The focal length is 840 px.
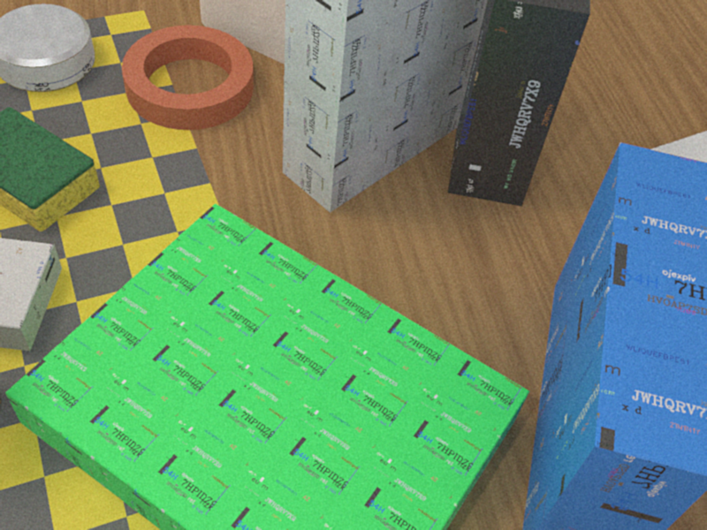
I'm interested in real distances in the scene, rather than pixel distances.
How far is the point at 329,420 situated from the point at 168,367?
4.20 inches

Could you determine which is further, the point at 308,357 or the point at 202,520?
the point at 308,357

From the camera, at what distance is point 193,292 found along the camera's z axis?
22.14 inches

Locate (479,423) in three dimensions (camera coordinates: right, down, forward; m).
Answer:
(0.078, 0.098, 0.519)

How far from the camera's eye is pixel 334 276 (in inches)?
22.82

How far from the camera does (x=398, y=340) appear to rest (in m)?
0.55

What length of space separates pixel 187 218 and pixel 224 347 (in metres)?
0.15

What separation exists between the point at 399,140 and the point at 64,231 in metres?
0.27

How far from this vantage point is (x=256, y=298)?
56.4 centimetres

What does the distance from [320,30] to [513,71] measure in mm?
140

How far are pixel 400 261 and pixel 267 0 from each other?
10.62 inches

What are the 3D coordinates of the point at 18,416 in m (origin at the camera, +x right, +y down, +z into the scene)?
(-0.212, 0.096, 0.531)

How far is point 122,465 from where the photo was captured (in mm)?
485

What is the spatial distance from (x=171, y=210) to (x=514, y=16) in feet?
0.97

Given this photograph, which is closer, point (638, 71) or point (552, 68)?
point (552, 68)

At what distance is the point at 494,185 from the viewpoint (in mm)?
677

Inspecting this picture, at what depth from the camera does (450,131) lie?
0.74 m

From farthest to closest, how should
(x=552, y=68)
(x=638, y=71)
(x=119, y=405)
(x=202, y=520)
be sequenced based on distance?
1. (x=638, y=71)
2. (x=552, y=68)
3. (x=119, y=405)
4. (x=202, y=520)

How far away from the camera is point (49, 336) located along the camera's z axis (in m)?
0.58

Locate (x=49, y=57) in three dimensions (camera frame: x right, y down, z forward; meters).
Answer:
(-0.256, -0.174, 0.706)

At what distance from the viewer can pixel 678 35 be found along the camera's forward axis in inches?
33.63

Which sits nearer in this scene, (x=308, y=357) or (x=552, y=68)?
(x=308, y=357)

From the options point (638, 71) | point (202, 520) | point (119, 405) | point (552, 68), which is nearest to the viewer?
point (202, 520)
